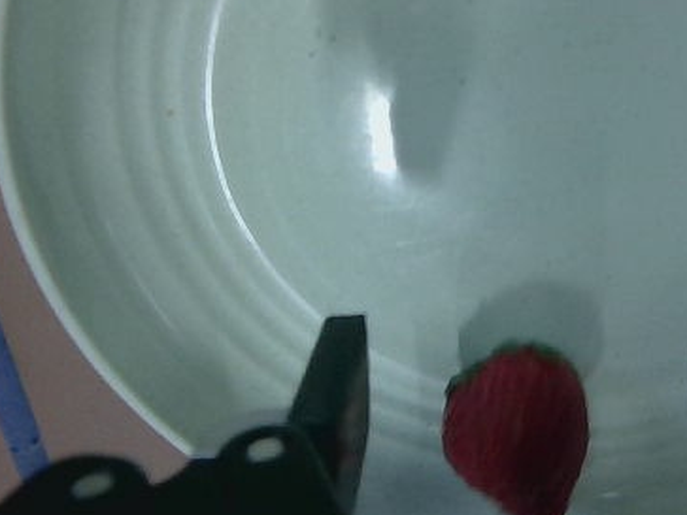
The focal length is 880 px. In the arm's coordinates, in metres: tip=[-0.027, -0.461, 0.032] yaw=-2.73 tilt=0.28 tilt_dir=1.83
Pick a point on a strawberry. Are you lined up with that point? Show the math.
Strawberry: pixel (518, 406)
Going straight down, the gripper lands at: (534, 268)
Offset right in the image ≈ -0.003 m
Offset up in the image ≈ -0.024 m
Image right, in the arm's axes = (cos(yaw), sin(yaw)) = (cos(-2.73), sin(-2.73)) = (-0.916, -0.400)
Image up, in the arm's axes = (-sin(yaw), cos(yaw)) = (0.400, -0.916)
Move = offset right × image right + offset up × image up = -0.003 × (-0.916, -0.400) + (-0.024) × (0.400, -0.916) = (-0.007, 0.023) m
New position = tip + move = (-0.027, -0.461) + (-0.007, 0.023) = (-0.034, -0.438) m
Length of the move = √((-0.007)² + 0.023²) = 0.024 m
Lined up (within 0.02 m)? 0.024 ≥ 0.02, so no
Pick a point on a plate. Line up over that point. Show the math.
Plate: pixel (572, 23)
Going straight down, the gripper lands at: (534, 268)
Offset right in the image ≈ 0.006 m
Offset up in the image ≈ 0.054 m
Image right, in the arm's axes = (cos(yaw), sin(yaw)) = (cos(-2.73), sin(-2.73)) = (-0.916, -0.400)
Image up, in the arm's axes = (-sin(yaw), cos(yaw)) = (0.400, -0.916)
Move = offset right × image right + offset up × image up = 0.006 × (-0.916, -0.400) + 0.054 × (0.400, -0.916) = (0.016, -0.052) m
New position = tip + move = (-0.027, -0.461) + (0.016, -0.052) = (-0.011, -0.513) m
Length of the move = √(0.016² + (-0.052)²) = 0.054 m
Lined up before the move (within 0.02 m)? 0.054 ≥ 0.02, so no
